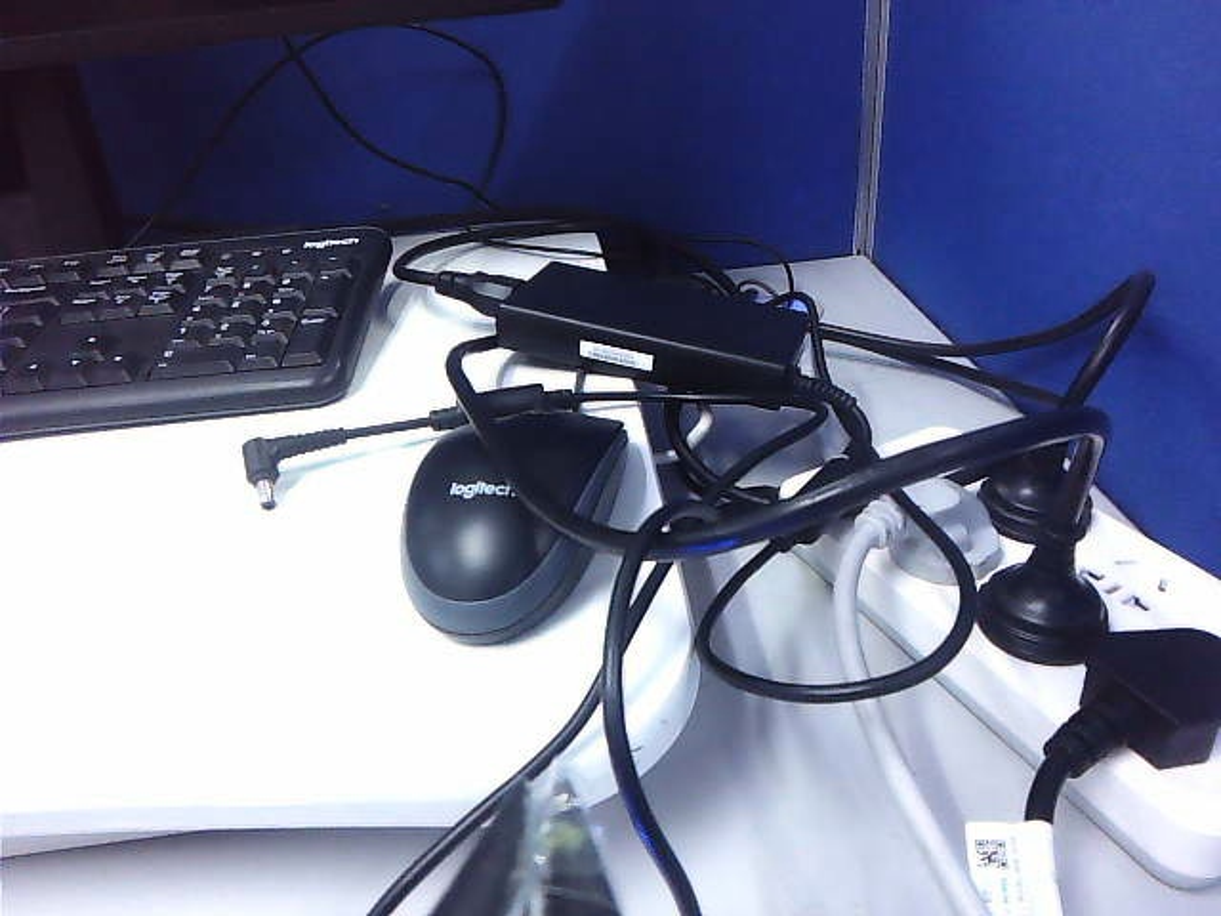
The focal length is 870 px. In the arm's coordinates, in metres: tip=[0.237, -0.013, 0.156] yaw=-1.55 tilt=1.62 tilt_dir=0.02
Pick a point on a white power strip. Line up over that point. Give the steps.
White power strip: at (1069, 708)
Spot straight below the gripper: below the image
Gap right in the image ~ 0.118 m
Gap up in the image ~ 0.114 m
Image right, in the arm's axes = (cos(yaw), sin(yaw)) = (cos(-1.55), sin(-1.55)) = (0.021, -1.000)
Image up, in the arm's axes = (-sin(yaw), cos(yaw)) = (1.000, 0.021)
Move = gap right * image right + gap up * image up = 0.118 * (0.021, -1.000) + 0.114 * (1.000, 0.021) = (0.116, -0.116) m
Target = tip + move = (0.237, -0.013) + (0.116, -0.116) = (0.353, -0.129) m
Length of the move = sqrt(0.116**2 + (-0.116)**2) = 0.164 m
Lined up before the move (within 0.02 m)? 0.164 >= 0.02, so no
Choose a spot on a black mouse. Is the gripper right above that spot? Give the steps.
Black mouse: at (506, 521)
Spot straight below the gripper: below the image
Gap right in the image ~ -0.031 m
Gap up in the image ~ 0.136 m
Image right, in the arm's axes = (cos(yaw), sin(yaw)) = (cos(-1.55), sin(-1.55)) = (0.021, -1.000)
Image up, in the arm's axes = (-sin(yaw), cos(yaw)) = (1.000, 0.021)
Move = gap right * image right + gap up * image up = -0.031 * (0.021, -1.000) + 0.136 * (1.000, 0.021) = (0.135, 0.034) m
Target = tip + move = (0.237, -0.013) + (0.135, 0.034) = (0.372, 0.021) m
Length of the move = sqrt(0.135**2 + 0.034**2) = 0.139 m
Lined up (within 0.02 m)? 0.139 >= 0.02, so no
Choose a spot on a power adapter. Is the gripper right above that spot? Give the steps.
Power adapter: at (649, 325)
Spot straight below the gripper: below the image
Gap right in the image ~ 0.009 m
Gap up in the image ~ 0.284 m
Image right, in the arm's axes = (cos(yaw), sin(yaw)) = (cos(-1.55), sin(-1.55)) = (0.021, -1.000)
Image up, in the arm's axes = (-sin(yaw), cos(yaw)) = (1.000, 0.021)
Move = gap right * image right + gap up * image up = 0.009 * (0.021, -1.000) + 0.284 * (1.000, 0.021) = (0.284, -0.003) m
Target = tip + move = (0.237, -0.013) + (0.284, -0.003) = (0.521, -0.016) m
Length of the move = sqrt(0.284**2 + (-0.003)**2) = 0.284 m
Lined up (within 0.02 m)? 0.284 >= 0.02, so no
